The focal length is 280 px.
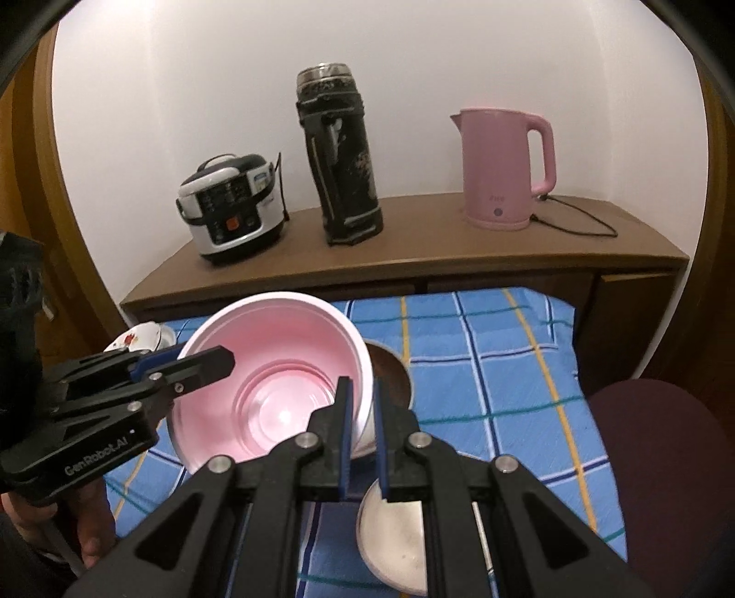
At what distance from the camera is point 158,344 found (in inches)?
14.67

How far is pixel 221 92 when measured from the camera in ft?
1.796

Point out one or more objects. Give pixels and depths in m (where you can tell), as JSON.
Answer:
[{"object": "pink plastic bowl", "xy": [276, 363], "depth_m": 0.182}, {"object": "white enamel bowl", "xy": [395, 542], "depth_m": 0.156}, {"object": "dark red seat", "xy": [656, 423]}, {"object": "steel bowl", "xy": [391, 372]}]

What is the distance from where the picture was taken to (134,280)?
584 mm

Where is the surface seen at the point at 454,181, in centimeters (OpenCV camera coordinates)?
(26.2, -36.8, 67.9)

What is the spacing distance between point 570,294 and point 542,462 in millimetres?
354

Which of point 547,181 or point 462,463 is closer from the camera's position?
point 462,463

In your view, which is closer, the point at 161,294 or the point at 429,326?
the point at 429,326

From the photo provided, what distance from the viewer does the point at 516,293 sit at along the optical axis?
0.374m

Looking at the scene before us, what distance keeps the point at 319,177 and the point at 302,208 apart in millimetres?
383

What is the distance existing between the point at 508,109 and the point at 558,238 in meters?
0.249

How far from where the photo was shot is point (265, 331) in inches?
6.72

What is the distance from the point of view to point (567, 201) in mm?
579

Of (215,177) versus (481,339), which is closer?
(481,339)

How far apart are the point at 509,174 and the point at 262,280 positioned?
0.476 meters

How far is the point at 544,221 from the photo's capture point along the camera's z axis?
464mm

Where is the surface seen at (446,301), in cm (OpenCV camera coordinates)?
(12.5, -1.9, 38.9)

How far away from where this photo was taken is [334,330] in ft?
0.491
